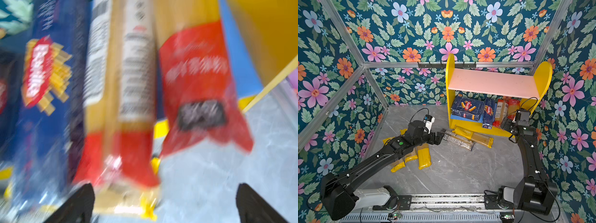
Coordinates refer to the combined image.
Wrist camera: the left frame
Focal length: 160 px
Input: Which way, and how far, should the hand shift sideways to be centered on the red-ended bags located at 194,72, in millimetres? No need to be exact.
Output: 27 millimeters right
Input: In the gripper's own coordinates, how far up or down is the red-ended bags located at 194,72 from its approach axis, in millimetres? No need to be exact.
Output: 47 millimeters up
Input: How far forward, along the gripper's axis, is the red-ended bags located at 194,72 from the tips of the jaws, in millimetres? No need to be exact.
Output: approximately 63 millimeters
